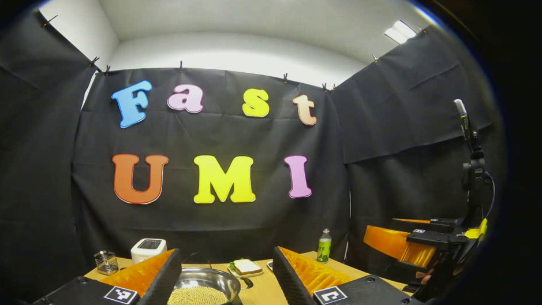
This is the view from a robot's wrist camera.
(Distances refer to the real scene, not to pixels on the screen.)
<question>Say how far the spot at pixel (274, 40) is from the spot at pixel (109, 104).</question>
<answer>That's roughly 199.4 centimeters.</answer>
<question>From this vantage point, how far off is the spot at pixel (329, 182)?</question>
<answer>Roughly 119.4 centimeters from the viewpoint.</answer>
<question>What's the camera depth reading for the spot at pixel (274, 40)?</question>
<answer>It's 192.8 centimeters away.</answer>
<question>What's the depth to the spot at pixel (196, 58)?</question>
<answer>Approximately 151.6 centimeters.</answer>
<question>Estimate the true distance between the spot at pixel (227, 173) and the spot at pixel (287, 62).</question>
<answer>~143.8 centimeters</answer>
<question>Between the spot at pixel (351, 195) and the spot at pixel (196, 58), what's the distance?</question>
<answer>I get 191.2 centimeters.</answer>
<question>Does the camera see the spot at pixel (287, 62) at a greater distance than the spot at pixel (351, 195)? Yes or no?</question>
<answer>Yes.</answer>
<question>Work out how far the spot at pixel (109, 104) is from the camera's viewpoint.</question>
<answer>76.6 centimeters, roughly.</answer>
